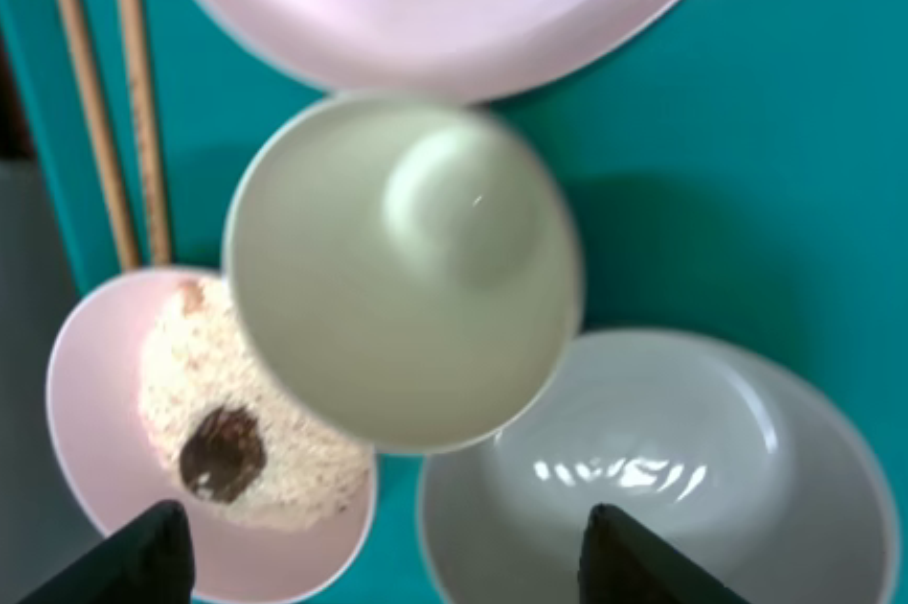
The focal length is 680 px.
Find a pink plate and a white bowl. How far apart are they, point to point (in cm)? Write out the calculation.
Pink plate: at (461, 9), depth ≈ 20.0 cm
White bowl: at (689, 433), depth ≈ 21.4 cm
Difference across the image ≈ 14.8 cm
Depth difference = 21.4 - 20.0 = 1.4 cm
Straight-line distance = √(difference across the image² + depth difference²) = √(14.8² + 1.4²) = 14.9 cm
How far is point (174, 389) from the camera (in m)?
0.255
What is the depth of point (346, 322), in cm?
16.7
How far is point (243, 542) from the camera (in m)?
0.258
